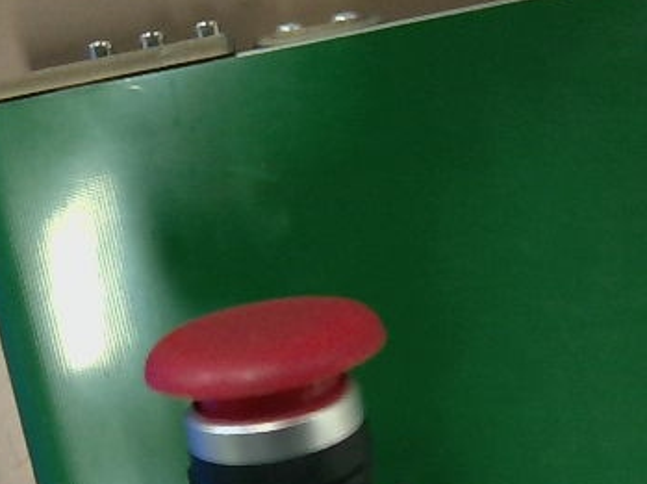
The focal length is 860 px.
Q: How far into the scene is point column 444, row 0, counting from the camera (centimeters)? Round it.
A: 29 cm.
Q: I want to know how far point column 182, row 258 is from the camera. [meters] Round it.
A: 0.23 m.
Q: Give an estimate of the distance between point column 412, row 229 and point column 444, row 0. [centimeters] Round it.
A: 10 cm.
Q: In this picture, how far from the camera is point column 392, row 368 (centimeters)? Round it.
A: 24 cm.
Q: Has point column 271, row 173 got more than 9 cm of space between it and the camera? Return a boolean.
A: True
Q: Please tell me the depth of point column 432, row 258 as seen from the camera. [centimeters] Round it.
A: 24 cm.
